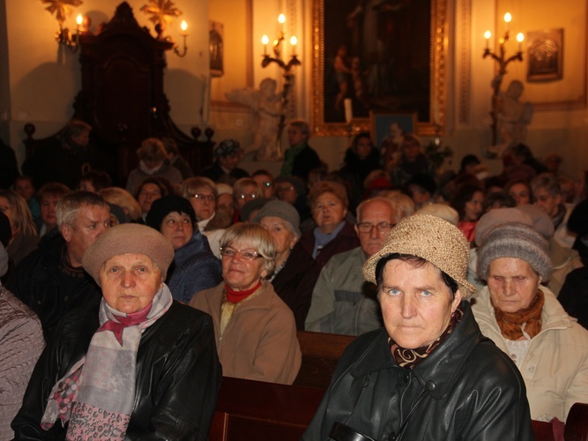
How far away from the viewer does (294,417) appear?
10.6 feet

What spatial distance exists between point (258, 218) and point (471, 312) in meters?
3.28

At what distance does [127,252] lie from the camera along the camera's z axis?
10.9 feet

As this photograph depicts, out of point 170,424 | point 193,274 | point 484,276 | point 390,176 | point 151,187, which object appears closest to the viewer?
point 170,424

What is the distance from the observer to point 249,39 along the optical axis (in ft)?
55.3

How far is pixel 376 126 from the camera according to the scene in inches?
636

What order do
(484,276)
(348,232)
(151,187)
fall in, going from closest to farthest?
(484,276) < (348,232) < (151,187)

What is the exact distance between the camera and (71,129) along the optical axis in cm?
968

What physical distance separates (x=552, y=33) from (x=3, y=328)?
15.8 m

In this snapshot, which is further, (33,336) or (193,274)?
(193,274)

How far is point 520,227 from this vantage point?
12.4 ft

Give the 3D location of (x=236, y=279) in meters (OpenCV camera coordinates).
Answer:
(-0.31, 0.32, 4.22)

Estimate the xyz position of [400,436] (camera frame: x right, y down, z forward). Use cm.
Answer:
(33, 67, 242)

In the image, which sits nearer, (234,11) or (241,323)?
(241,323)

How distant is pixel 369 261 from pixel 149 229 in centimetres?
122

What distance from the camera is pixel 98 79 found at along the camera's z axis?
12.1 m

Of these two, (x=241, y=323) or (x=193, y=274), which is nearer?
(x=241, y=323)

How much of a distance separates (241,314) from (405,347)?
1.75m

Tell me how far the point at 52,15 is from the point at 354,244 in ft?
24.1

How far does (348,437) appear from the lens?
94.4 inches

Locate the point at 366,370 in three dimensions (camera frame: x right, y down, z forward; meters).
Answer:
(0.23, 0.49, 2.54)

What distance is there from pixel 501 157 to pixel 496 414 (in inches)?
600

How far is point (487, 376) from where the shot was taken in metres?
2.34
